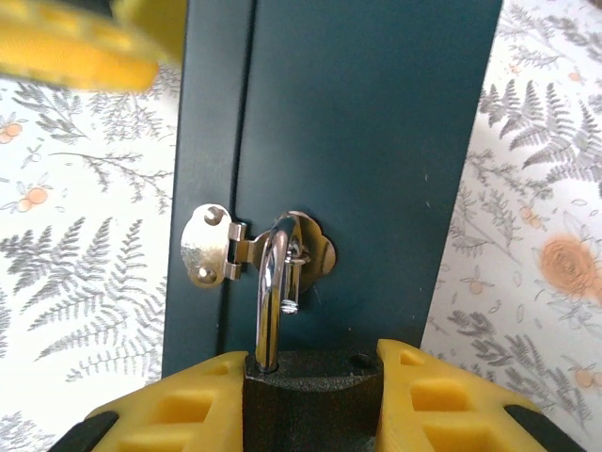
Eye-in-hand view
Question: Say the depth of the chrome shackle @ <273, 282>. Report lengths in metres. Leave out the unit.
Answer: 0.076

Question: Report the depth value at the dark-grey padlock @ <312, 405>. Report lengths in metres. Leave out the unit.
Answer: 0.070

Question: Between pixel <406, 404> and the dark blue box @ <376, 122>, which is nearer the lens?
Answer: pixel <406, 404>

